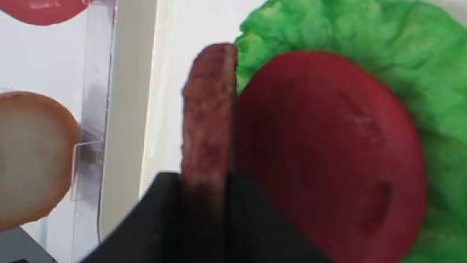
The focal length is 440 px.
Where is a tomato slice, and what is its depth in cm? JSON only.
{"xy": [326, 162], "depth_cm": 15.6}
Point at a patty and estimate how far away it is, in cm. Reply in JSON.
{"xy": [209, 116], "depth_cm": 11.1}
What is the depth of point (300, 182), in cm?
16.3
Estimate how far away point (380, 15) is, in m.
0.149
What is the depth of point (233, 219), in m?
0.098
